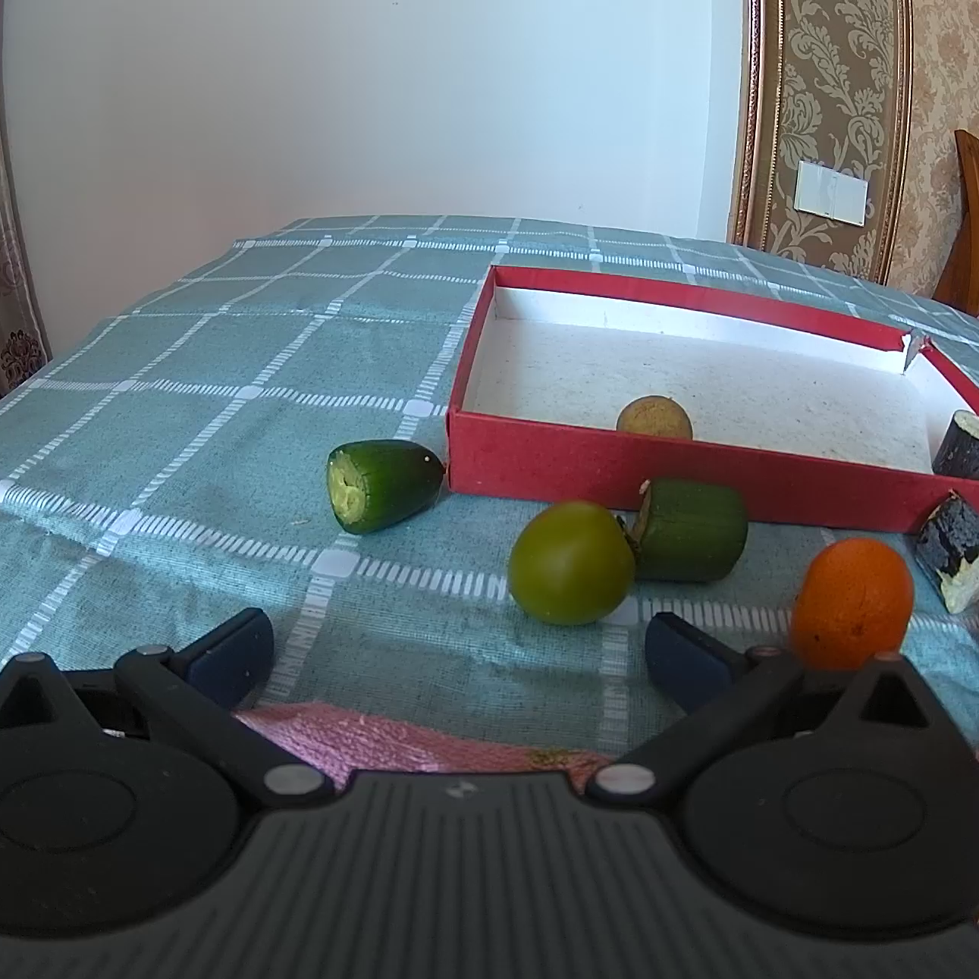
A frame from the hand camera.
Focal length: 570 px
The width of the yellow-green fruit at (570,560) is 3.4 centimeters.
